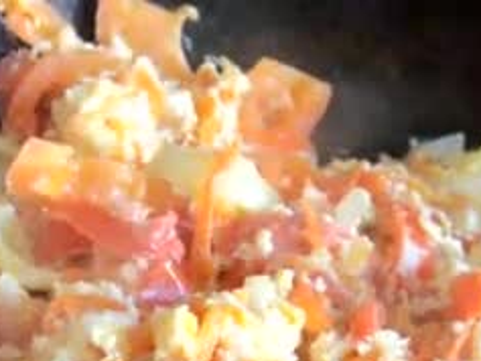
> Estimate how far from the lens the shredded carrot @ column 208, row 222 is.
714 mm.
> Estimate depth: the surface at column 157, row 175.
733 mm.
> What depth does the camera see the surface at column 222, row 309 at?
672 mm.
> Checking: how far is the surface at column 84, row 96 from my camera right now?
739 mm.
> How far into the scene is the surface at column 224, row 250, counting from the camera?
716 mm.
